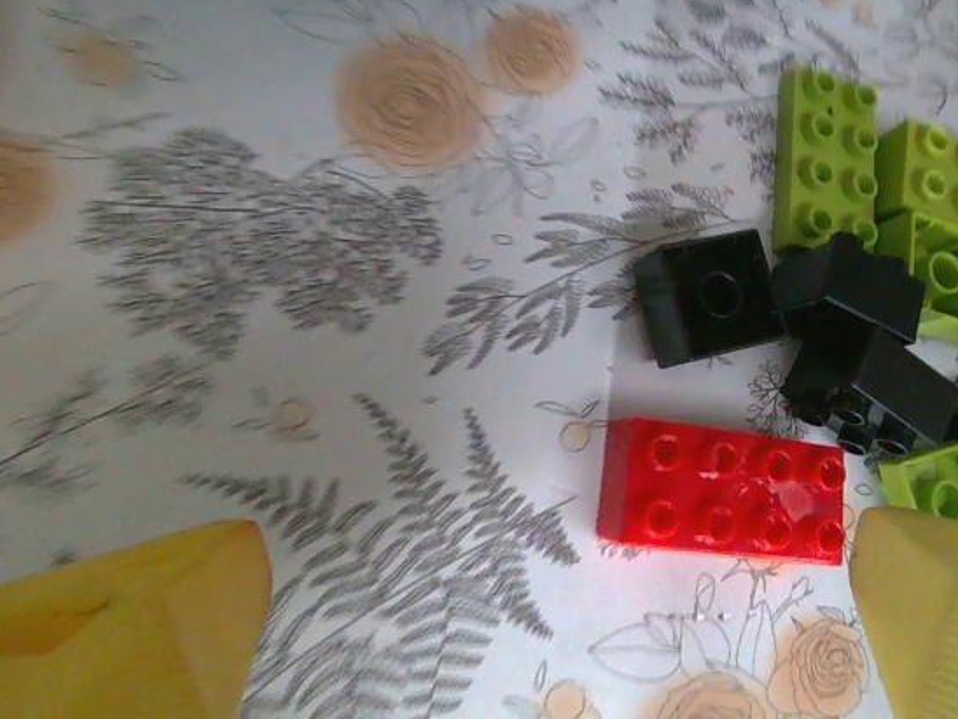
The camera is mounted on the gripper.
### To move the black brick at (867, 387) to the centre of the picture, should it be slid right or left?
left

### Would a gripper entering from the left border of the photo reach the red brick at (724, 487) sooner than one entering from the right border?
no

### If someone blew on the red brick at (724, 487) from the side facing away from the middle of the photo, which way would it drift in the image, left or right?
left

